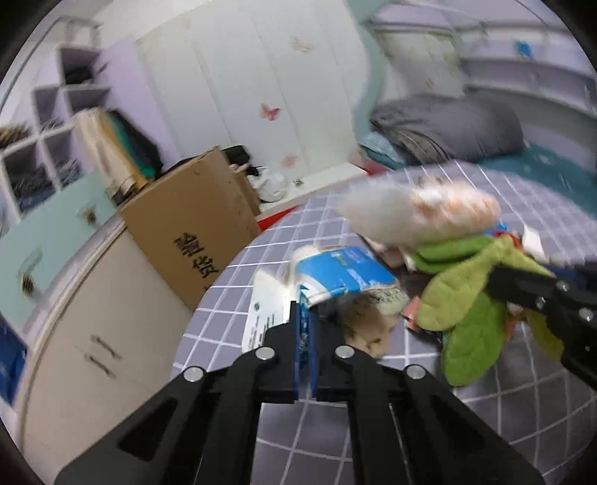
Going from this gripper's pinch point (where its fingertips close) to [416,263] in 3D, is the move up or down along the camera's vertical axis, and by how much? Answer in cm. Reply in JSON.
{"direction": "up", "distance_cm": 2.4}

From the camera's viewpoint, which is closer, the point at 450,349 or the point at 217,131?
the point at 450,349

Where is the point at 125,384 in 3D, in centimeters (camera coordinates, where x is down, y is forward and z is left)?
(43.1, 47.1, 55.4)

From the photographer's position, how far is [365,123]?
1.315 metres

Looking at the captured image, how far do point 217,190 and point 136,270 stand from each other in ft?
1.555

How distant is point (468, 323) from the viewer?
3.91 inches

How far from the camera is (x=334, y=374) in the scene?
7.0 centimetres

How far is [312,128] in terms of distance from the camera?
132.3 cm

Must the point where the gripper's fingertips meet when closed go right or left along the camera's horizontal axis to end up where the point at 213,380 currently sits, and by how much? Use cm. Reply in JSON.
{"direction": "left", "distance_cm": 3.0}

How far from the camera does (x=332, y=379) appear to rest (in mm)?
68

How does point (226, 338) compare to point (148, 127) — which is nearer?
point (226, 338)

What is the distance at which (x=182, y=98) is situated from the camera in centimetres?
105.5

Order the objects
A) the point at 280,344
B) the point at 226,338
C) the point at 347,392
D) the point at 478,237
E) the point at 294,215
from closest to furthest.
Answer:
the point at 347,392 < the point at 280,344 < the point at 478,237 < the point at 226,338 < the point at 294,215

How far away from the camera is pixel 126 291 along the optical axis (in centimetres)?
66.5

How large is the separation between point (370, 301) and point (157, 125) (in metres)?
1.510

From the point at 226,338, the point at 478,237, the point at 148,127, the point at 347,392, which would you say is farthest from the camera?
the point at 148,127

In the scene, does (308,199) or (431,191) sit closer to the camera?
(431,191)

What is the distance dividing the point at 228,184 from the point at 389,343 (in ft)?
2.884

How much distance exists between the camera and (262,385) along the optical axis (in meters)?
0.066

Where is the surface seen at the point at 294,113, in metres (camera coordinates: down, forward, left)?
(-0.844, 1.255, 0.036)

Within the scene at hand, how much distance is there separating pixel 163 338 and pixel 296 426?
0.889m

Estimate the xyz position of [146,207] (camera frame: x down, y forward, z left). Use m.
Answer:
(-0.158, 0.716, 0.578)

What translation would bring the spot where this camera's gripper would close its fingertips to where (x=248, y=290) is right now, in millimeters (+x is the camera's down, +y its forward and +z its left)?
(13, 127, 59)

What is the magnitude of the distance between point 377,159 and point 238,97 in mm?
929

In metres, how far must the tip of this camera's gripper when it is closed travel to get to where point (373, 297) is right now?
0.061

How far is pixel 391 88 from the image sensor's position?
120.2 cm

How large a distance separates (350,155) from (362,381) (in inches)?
62.54
